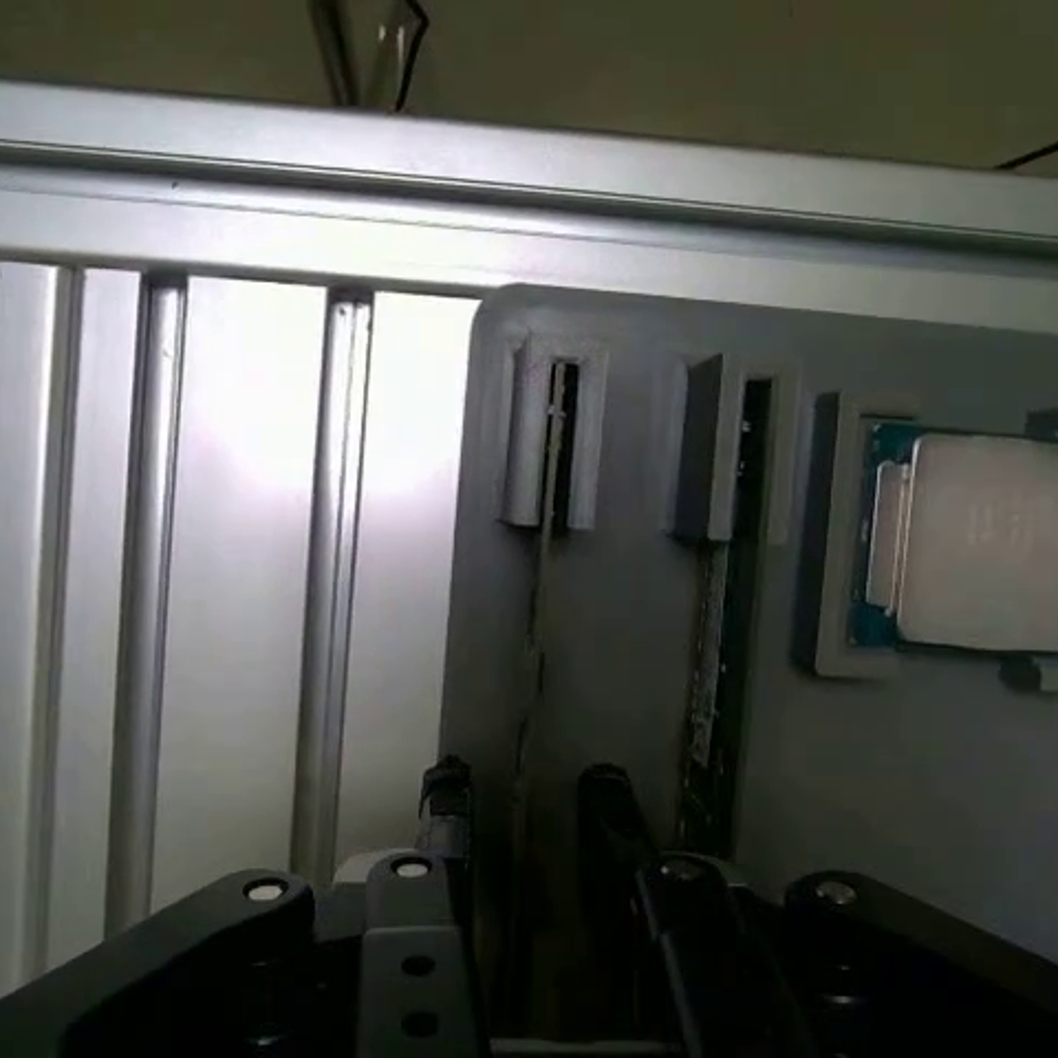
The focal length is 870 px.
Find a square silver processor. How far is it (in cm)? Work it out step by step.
Pixel: (990, 530)
Edge pixels: (978, 649), (1000, 437)
Size in the image = √((1000 - 978)² + (649 - 437)²) = 213 px
Actual size ≈ 4.2 cm
Depth = focal length · actual size / size in the image = 870 · 4.2 / 213 = 17.2 cm
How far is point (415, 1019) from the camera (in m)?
0.08
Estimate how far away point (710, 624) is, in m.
0.17
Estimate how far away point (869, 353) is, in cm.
18.0
